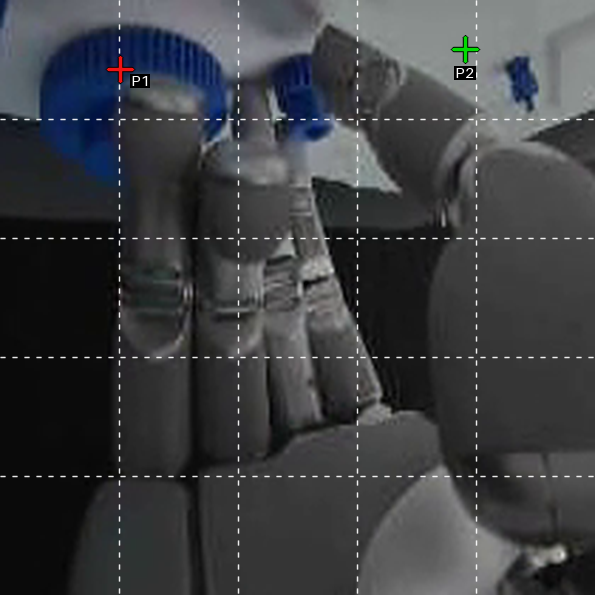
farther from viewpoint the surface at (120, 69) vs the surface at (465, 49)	The surface at (465, 49).
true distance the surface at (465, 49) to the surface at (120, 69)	4.9 inches.
